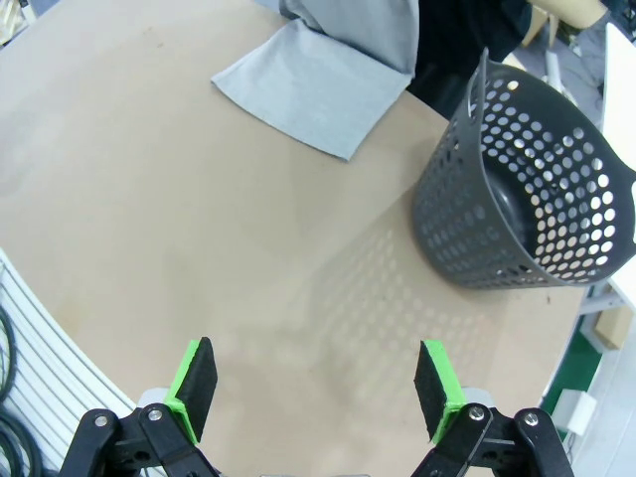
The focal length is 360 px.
Measured in 3D, the distance from the spot at pixel (x=565, y=190) to the spot at pixel (x=145, y=443) is 19.8 in.
The depth of the spot at pixel (x=412, y=256) is 18.2 in.
Checking the spot at pixel (x=587, y=340) against the spot at pixel (x=145, y=443), the farther from the camera turns out to be the spot at pixel (x=587, y=340).
The 3D distance between the spot at pixel (x=412, y=256) and the spot at pixel (x=400, y=268) comes to 0.9 in.
The image puts the spot at pixel (x=400, y=268) at a depth of 17.9 in.
The spot at pixel (x=510, y=153) has a depth from the camera of 17.5 in.
The spot at pixel (x=565, y=190) lies at roughly 15.4 in from the camera.
The spot at pixel (x=192, y=271) is at a depth of 16.2 in.
